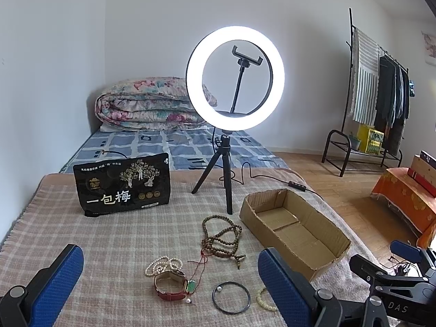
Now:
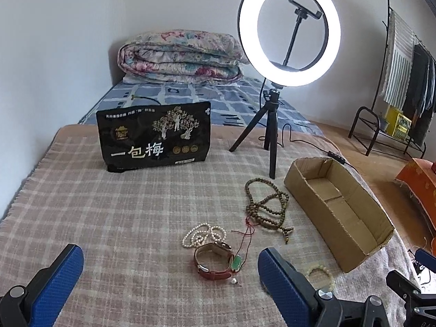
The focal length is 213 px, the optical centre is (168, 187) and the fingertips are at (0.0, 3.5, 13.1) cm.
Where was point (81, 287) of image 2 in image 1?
[64, 308]
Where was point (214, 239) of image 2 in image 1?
[172, 268]
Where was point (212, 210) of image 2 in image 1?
[172, 246]
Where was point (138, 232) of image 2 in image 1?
[110, 265]
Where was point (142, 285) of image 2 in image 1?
[113, 305]
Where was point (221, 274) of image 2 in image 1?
[176, 295]
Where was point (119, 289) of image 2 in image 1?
[94, 309]
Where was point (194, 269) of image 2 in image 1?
[154, 293]
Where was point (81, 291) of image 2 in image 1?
[64, 312]
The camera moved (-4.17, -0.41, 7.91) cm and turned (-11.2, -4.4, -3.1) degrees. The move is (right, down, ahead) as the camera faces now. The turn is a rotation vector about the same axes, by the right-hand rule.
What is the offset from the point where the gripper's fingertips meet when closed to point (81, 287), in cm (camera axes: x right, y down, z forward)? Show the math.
Match in image 1: (64, 308)
Lens distortion: too large to triangulate
Depth by eye ≈ 26.2 cm
Right of the camera ≈ -12.4 cm
Down from the camera ≈ 14.4 cm
From the fingertips = (right, down, depth) − fingertips = (-12.4, 14.4, 26.2) − (0.0, 3.5, 13.1) = (-12.4, 10.9, 13.1) cm
Between the fingers? no
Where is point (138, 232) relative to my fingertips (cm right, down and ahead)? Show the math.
Match in image 1: (110, 265)
Lens distortion: too large to triangulate
Depth by eye ≈ 33.9 cm
Right of the camera ≈ -4.8 cm
Down from the camera ≈ 7.4 cm
From the fingertips = (right, down, depth) − fingertips = (-4.8, 7.4, 33.9) − (0.0, 3.5, 13.1) = (-4.8, 3.9, 20.8) cm
Between the fingers? no
